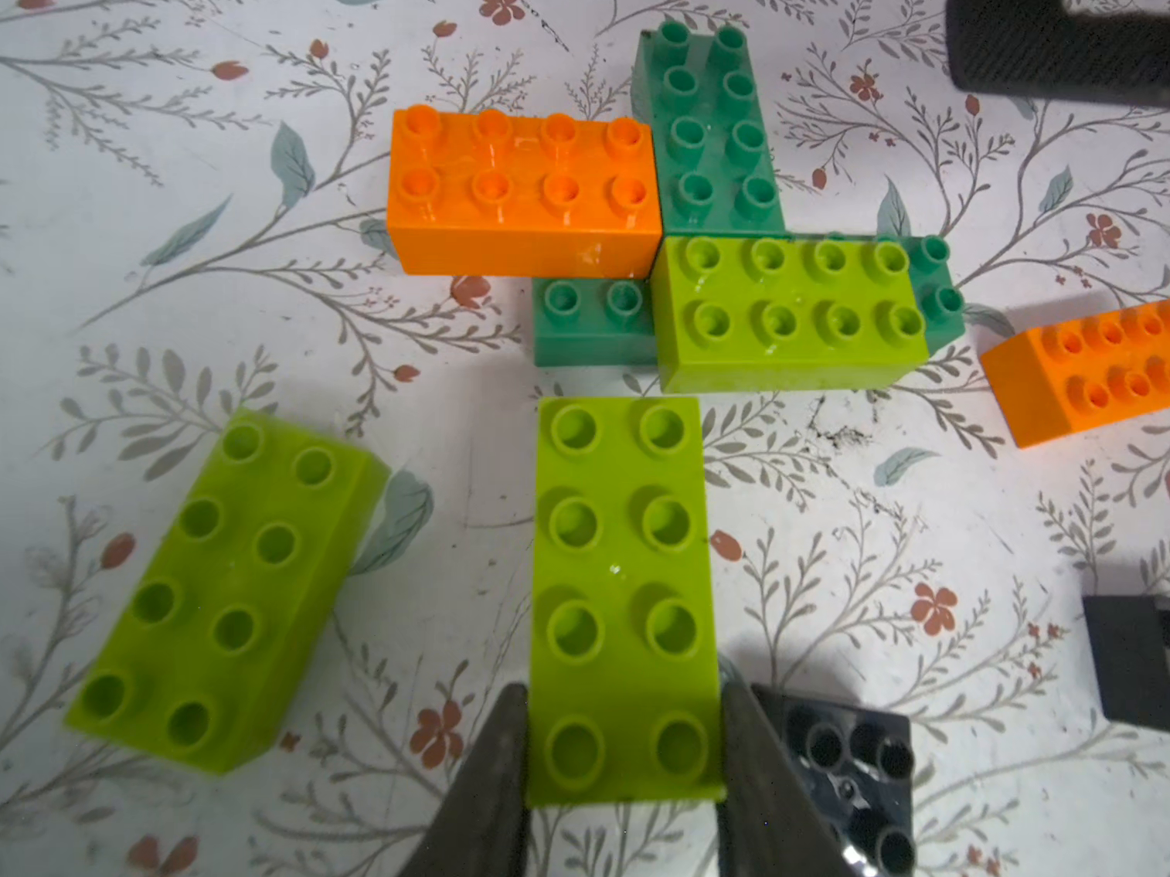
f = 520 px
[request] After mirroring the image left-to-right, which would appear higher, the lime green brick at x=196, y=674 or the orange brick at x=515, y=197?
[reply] the orange brick
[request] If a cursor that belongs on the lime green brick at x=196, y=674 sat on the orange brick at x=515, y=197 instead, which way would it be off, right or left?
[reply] right
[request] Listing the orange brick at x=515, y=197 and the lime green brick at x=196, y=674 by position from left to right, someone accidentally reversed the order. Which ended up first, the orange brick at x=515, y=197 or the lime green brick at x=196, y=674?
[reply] the orange brick
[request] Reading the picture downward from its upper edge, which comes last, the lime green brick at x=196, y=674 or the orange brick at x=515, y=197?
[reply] the lime green brick
